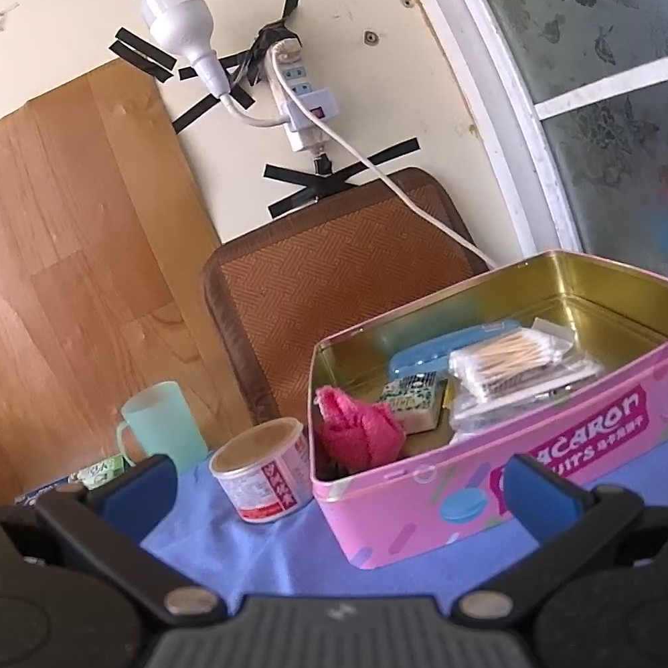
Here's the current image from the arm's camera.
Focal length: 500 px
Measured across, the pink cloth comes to 6.3 cm.
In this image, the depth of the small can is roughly 36.5 cm.
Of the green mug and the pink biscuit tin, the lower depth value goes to the pink biscuit tin.
